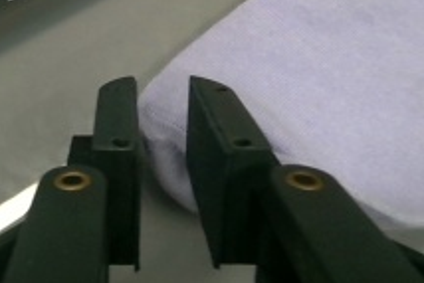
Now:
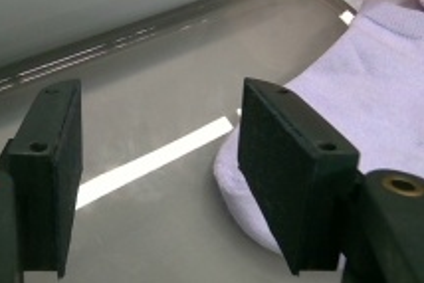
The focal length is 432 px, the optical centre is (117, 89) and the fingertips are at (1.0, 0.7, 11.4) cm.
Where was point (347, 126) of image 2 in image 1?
[336, 45]
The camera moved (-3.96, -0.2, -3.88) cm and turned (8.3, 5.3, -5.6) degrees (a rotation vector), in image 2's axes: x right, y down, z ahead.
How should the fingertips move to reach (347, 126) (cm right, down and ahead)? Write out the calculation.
Match in image 1: (336, 45)
Lens distortion: small
With the camera's turn undone = (336, 45) rotated by (-8.3, -5.3, 5.6) degrees = (288, 127)
Parallax in x = 288 - 347 = -59 px
Pixels from centre = 288 - 117 = 171 px
Depth = (focal length * move right - pixels from centre * move ahead) / parallax = (432 * (-3.96) - 171 * (-3.88)) / (-59) = (-1710.72 - (-663.48)) / (-59) = -1047.24 / (-59) = 17.7 cm
Right of the camera = (x - centre x) * depth / focal length = (347 - 117) * 17.7 / 432 = 9.4 cm
Down from the camera = (y - centre y) * depth / focal length = (126 - 89) * 17.7 / 432 = 1.5 cm
From the fingertips = (right, down, depth) - fingertips = (9.4, 1.5, 17.7) - (1.0, 0.7, 11.4) = (8.4, 0.8, 6.3) cm
Would the fingertips close on that exact spot? no
